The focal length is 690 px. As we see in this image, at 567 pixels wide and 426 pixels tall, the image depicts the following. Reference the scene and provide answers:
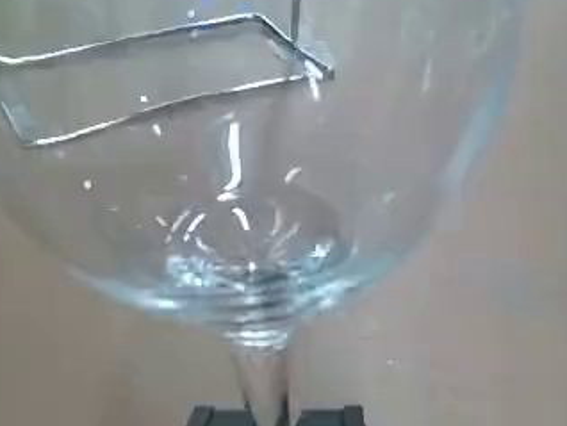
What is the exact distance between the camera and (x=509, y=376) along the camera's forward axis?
0.224m

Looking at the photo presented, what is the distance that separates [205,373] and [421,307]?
0.272ft

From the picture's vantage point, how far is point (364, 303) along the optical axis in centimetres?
25.7

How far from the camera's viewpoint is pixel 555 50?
45.8cm

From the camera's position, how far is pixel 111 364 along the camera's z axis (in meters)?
0.238

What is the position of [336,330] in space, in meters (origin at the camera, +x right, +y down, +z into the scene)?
(0.019, 0.042, 0.247)

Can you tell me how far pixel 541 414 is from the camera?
210 mm

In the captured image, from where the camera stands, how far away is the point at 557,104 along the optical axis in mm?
391

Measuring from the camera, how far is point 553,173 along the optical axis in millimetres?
328

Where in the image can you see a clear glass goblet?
[213, 70]

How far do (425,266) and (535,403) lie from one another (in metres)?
0.075

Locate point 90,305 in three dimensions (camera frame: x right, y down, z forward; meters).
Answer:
(-0.073, 0.035, 0.264)

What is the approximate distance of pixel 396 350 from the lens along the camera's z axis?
23.7 cm

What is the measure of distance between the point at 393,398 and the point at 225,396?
5.4 cm
